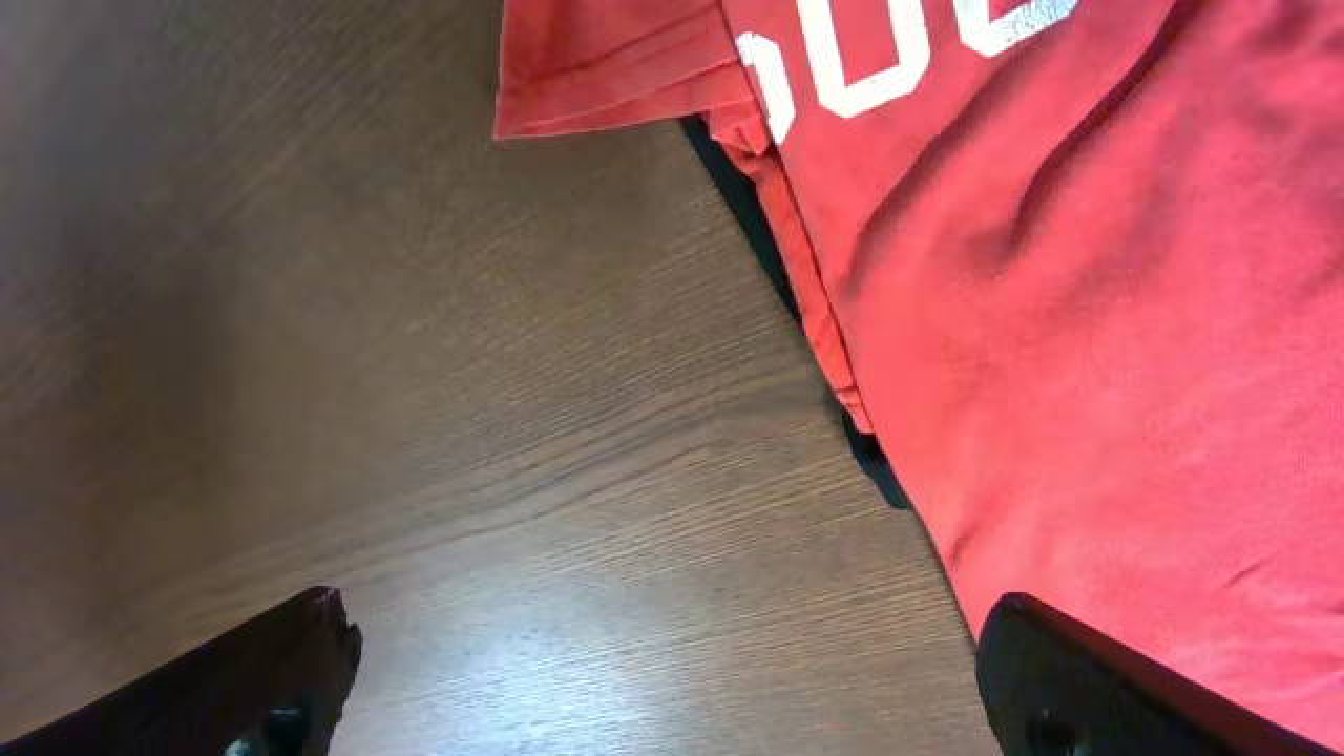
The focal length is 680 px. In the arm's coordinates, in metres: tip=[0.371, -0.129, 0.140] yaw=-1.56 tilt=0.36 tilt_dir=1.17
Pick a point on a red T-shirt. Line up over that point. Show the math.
Red T-shirt: pixel (1042, 166)
Going straight down, the gripper lands at: (810, 361)
Gap right in the picture ~ 0.057 m
Gap up in the picture ~ 0.062 m
Picture right, in the arm's axes = (cos(yaw), sin(yaw)) = (cos(-1.56), sin(-1.56)) = (0.011, -1.000)
Picture up, in the arm's axes = (-sin(yaw), cos(yaw)) = (1.000, 0.011)
Move = gap right * picture right + gap up * picture up = 0.057 * (0.011, -1.000) + 0.062 * (1.000, 0.011) = (0.063, -0.056) m
Goal = tip + move = (0.371, -0.129) + (0.063, -0.056) = (0.434, -0.185) m
Length of the move = sqrt(0.063**2 + (-0.056)**2) = 0.084 m
Lined up before the move (within 0.02 m)? 0.084 >= 0.02, so no
